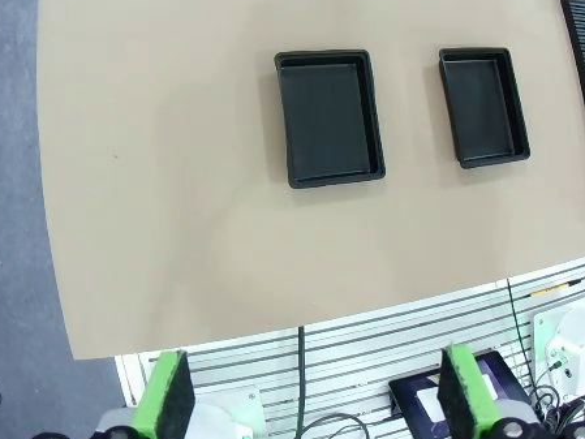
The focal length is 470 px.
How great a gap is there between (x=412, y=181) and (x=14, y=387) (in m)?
1.525

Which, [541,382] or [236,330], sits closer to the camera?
[236,330]

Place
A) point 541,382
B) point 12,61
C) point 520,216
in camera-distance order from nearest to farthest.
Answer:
1. point 520,216
2. point 541,382
3. point 12,61

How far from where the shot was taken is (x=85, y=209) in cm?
60.8

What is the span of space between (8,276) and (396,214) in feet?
4.397

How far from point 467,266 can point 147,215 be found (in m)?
0.490

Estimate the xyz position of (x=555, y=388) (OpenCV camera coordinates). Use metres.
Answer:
(0.577, 0.378, 0.877)

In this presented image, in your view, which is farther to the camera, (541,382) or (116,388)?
(116,388)

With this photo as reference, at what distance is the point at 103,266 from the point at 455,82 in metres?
0.601

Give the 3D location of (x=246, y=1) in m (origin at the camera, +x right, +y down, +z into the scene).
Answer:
(-0.070, -0.319, 0.638)

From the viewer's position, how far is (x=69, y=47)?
0.595m

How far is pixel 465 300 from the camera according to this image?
0.855m

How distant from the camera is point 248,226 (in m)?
0.648

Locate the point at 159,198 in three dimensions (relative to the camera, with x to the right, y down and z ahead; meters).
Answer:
(-0.182, -0.028, 0.626)

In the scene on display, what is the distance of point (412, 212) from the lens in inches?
27.20

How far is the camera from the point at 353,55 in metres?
0.642

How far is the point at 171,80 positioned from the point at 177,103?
36 mm

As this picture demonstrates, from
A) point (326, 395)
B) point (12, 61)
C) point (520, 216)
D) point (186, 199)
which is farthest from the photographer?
point (12, 61)

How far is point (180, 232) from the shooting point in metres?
0.633

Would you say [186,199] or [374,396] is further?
[374,396]

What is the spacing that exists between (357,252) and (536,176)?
1.150 feet

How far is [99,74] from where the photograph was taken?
0.605 meters

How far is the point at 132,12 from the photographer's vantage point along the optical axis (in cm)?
61.0
